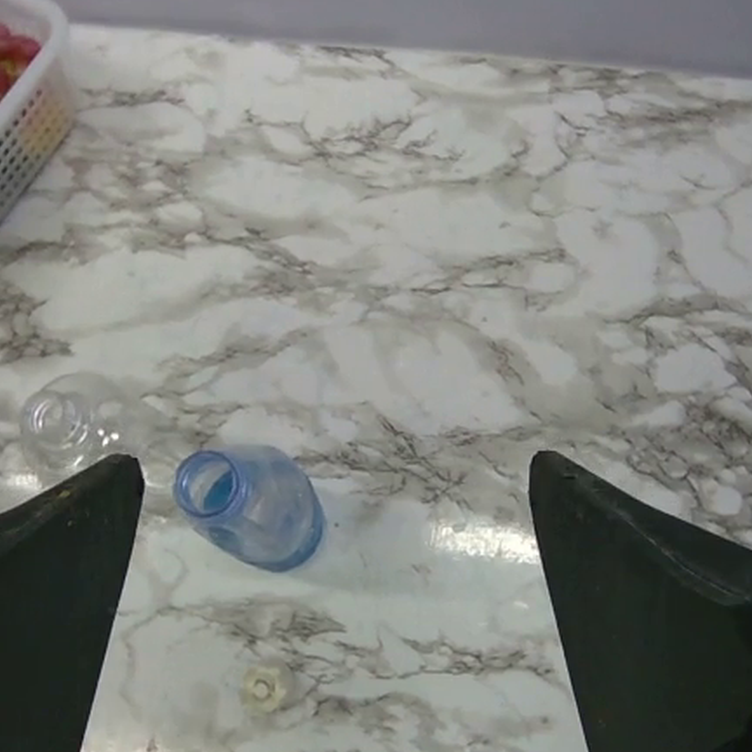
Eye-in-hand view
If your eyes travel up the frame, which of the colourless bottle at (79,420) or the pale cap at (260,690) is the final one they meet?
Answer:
The colourless bottle.
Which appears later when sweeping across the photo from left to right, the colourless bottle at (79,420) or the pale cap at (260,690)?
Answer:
The pale cap.
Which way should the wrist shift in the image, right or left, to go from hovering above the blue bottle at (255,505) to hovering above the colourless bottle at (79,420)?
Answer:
Left.
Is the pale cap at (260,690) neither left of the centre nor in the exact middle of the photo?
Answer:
No.
